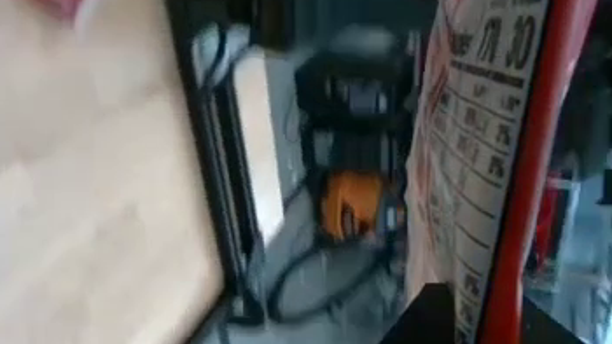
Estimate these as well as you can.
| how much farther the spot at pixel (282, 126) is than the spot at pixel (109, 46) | 98.0 inches. |
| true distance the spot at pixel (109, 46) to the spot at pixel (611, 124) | 16.9 inches. |
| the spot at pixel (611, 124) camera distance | 9.5 inches. |
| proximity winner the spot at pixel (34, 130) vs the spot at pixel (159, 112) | The spot at pixel (34, 130). |
